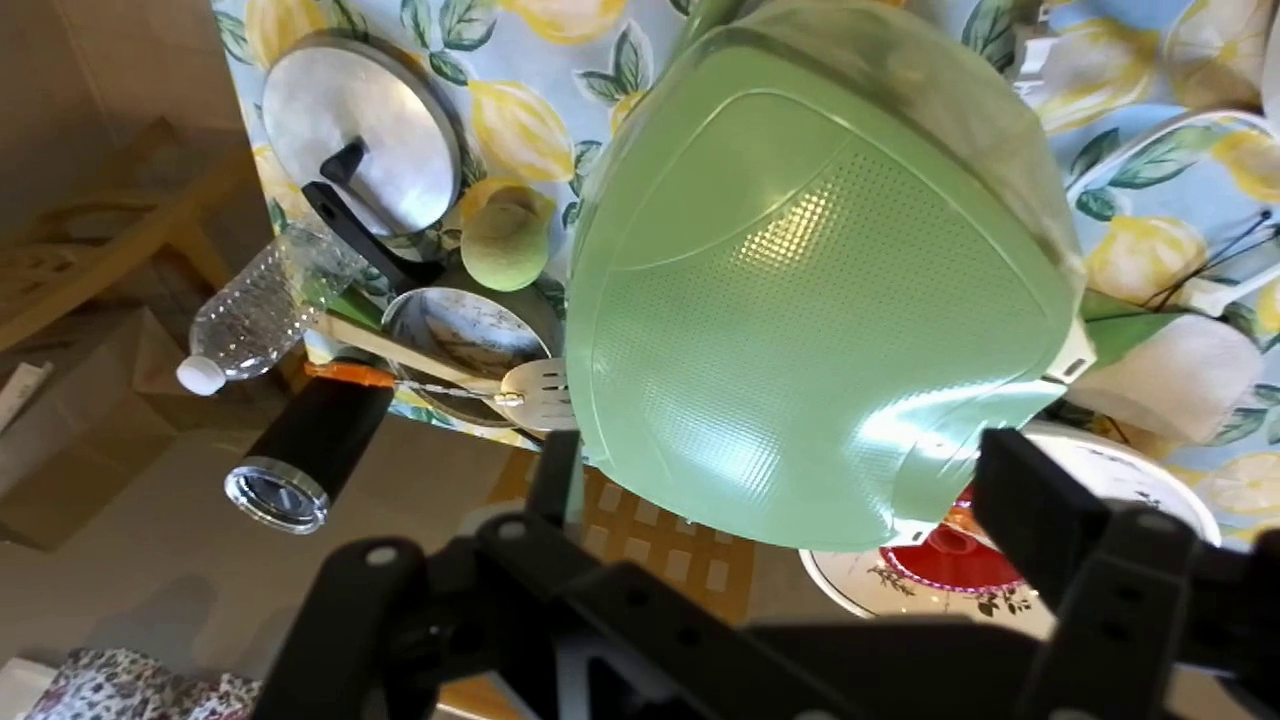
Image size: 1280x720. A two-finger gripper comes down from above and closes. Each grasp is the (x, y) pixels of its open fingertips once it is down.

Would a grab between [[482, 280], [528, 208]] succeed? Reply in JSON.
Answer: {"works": false, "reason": "blocked"}

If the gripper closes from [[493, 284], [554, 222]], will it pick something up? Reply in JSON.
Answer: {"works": false, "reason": "blocked"}

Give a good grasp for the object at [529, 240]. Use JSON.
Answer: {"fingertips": [[466, 204], [548, 278]]}

